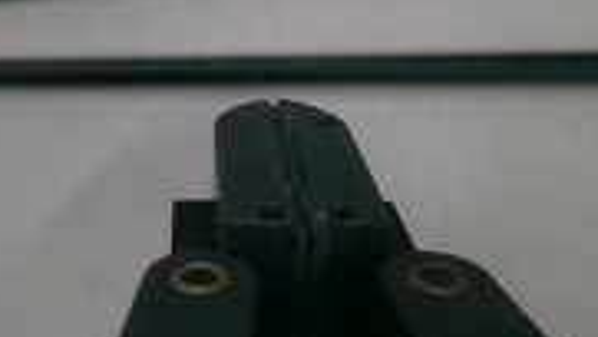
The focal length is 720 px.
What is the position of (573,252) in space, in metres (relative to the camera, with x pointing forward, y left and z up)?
(0.116, -0.041, -0.013)

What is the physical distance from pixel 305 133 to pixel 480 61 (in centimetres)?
5.1

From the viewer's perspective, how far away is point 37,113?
11.3cm

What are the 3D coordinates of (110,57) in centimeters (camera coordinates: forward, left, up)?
(11.6, 3.2, 1.8)

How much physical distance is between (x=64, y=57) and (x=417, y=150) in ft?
0.198

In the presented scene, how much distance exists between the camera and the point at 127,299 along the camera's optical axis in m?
0.106

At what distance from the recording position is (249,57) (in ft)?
0.393

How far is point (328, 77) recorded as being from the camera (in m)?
0.121

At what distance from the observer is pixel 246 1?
0.410ft

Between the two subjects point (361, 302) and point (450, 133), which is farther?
point (450, 133)

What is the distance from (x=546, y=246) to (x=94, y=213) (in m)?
0.070

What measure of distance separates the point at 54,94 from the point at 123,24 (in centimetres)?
1.7

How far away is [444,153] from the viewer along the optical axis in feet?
0.391

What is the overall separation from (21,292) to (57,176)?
0.019m

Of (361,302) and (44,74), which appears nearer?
(361,302)

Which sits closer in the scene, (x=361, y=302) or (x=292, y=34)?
(x=361, y=302)

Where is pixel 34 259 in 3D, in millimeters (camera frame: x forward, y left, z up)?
(106, 40, -14)

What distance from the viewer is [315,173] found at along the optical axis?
2.94 inches

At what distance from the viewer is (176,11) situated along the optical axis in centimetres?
12.3

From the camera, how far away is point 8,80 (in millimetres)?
113

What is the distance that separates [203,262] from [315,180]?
0.018m
